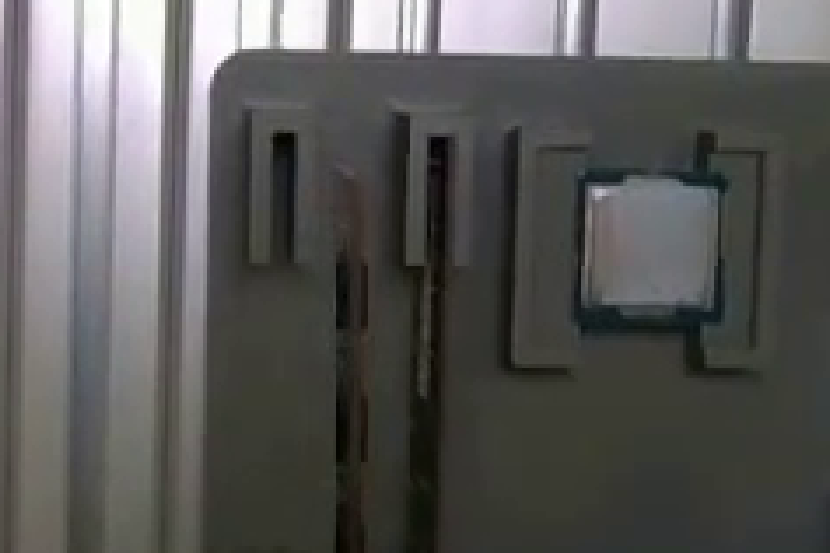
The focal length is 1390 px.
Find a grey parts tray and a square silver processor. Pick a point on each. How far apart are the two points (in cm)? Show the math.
Grey parts tray: pixel (642, 481), depth ≈ 34.5 cm
Square silver processor: pixel (649, 225), depth ≈ 32.8 cm
Offset across the image ≈ 6.4 cm
Depth offset = 34.5 - 32.8 = 1.7 cm
Total distance = sqrt(offset across the image^2 + depth offset^2) = sqrt(6.4^2 + 1.7^2) = 6.6 cm
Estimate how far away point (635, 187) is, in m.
0.327
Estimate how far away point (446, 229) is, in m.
0.319
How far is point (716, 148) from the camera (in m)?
0.329
